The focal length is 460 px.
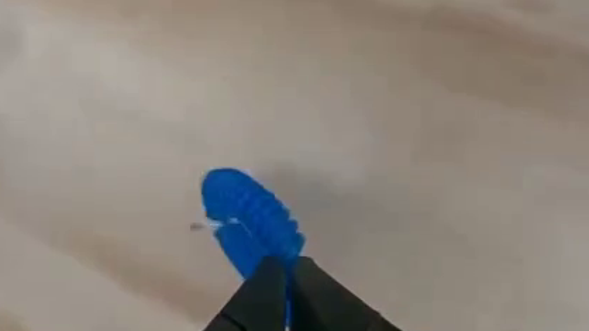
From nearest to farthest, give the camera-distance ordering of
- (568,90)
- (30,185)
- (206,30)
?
(568,90) < (206,30) < (30,185)

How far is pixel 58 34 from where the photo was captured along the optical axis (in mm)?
192

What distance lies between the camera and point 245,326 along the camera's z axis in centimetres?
6.8

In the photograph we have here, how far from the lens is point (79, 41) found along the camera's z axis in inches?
7.48

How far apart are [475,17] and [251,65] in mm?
77

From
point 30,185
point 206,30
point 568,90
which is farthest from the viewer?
point 30,185

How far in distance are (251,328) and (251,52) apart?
12.6 cm

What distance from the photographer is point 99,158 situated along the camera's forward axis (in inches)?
7.46

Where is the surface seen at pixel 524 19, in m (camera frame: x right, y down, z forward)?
(0.072, -0.046, 0.155)

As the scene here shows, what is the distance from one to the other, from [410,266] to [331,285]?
0.08m

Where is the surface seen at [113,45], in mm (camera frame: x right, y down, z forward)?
(-75, -50, 187)

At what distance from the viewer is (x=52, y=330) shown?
7.77 inches

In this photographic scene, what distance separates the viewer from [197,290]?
18.1 cm

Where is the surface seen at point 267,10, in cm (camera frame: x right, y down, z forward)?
(-1.1, -5.7, 17.2)

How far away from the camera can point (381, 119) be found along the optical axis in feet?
0.54

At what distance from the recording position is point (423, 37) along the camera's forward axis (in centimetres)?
16.1

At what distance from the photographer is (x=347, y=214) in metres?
0.17

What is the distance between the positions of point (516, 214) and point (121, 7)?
0.548 feet

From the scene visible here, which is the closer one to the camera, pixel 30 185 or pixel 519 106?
pixel 519 106

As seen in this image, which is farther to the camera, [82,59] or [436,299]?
[82,59]

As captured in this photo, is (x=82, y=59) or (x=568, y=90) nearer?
(x=568, y=90)

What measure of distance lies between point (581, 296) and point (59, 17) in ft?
0.73

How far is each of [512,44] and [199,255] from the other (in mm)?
133
